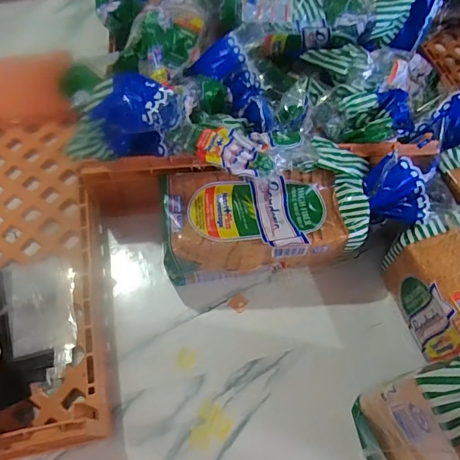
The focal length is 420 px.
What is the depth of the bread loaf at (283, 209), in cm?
56.3
